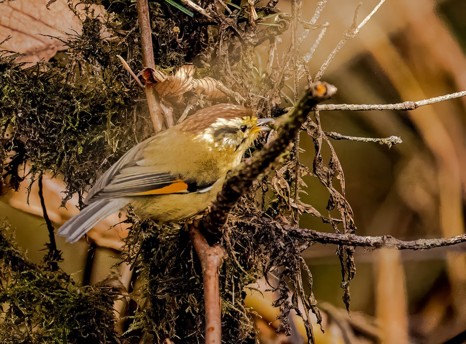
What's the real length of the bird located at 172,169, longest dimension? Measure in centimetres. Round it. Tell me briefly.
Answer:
Tip to tip, the bird located at 172,169 measures about 9 cm.
